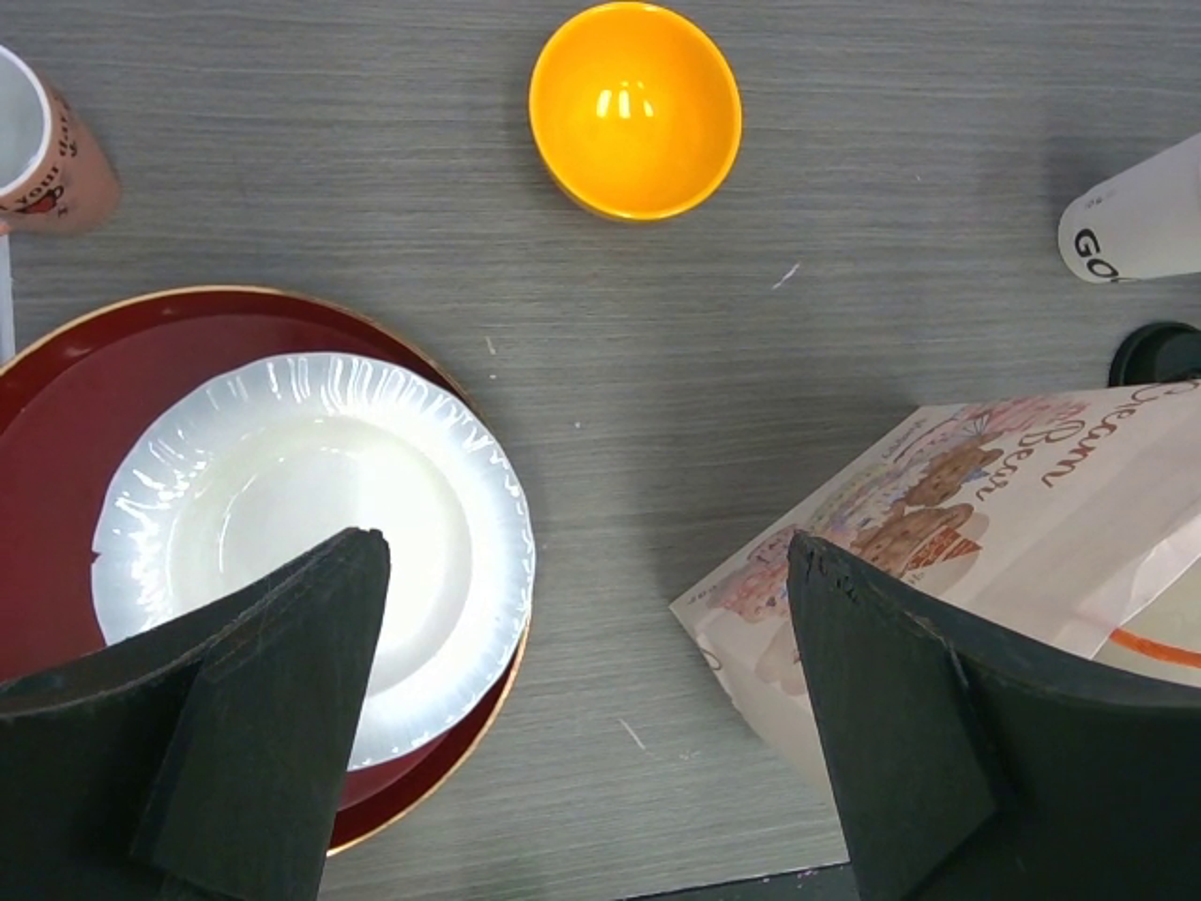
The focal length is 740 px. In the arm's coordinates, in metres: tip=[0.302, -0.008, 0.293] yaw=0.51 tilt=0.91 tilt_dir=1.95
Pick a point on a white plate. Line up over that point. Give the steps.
White plate: pixel (297, 449)
Spot straight below the gripper: (509, 499)
Offset right in the image ~ -0.109 m
Offset up in the image ~ 0.025 m
Image right, in the arm's axes = (cos(yaw), sin(yaw)) = (cos(0.51), sin(0.51)) = (0.873, 0.488)
Image up, in the arm's axes = (-sin(yaw), cos(yaw)) = (-0.488, 0.873)
Move = offset right * image right + offset up * image up = -0.109 * (0.873, 0.488) + 0.025 * (-0.488, 0.873) = (-0.107, -0.031) m
Target = tip + move = (0.302, -0.008) + (-0.107, -0.031) = (0.195, -0.039) m
Length of the move = sqrt((-0.107)**2 + (-0.031)**2) = 0.111 m
Already lined up (within 0.02 m)? 0.111 >= 0.02, so no
